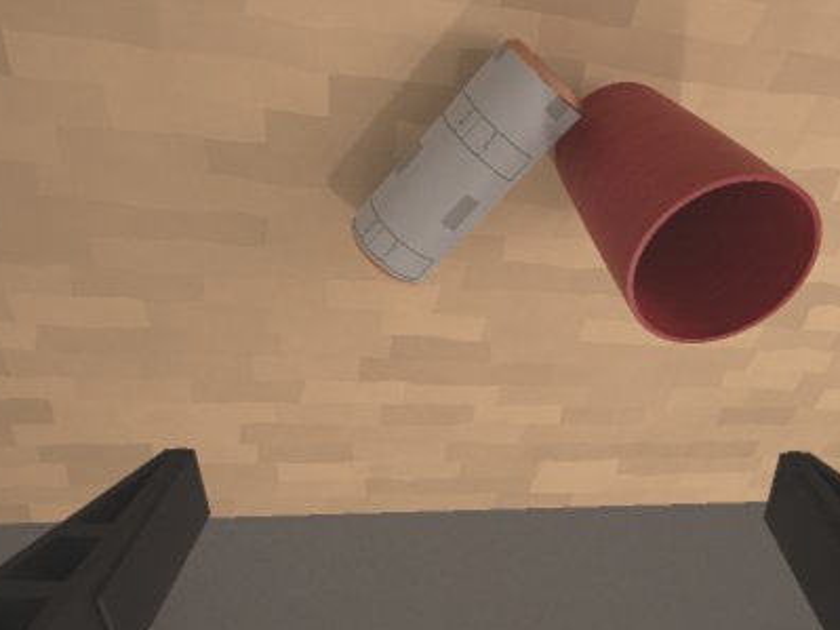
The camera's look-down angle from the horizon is 52°.
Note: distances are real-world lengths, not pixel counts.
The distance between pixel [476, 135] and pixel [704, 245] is 0.133 m.
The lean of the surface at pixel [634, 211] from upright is 1°.
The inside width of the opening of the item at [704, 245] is 0.079 m.
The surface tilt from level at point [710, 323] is 89°.
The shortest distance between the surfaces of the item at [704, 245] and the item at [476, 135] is 0.008 m.
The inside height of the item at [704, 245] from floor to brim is 0.128 m.
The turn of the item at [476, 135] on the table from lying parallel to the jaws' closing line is 47°.
